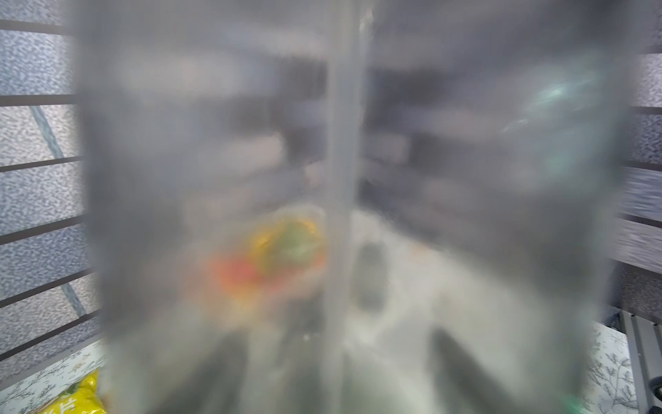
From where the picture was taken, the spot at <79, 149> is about 37.8 cm away.
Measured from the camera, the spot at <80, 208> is 39.7 cm away.
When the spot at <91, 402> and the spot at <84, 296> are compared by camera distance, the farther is the spot at <84, 296>.
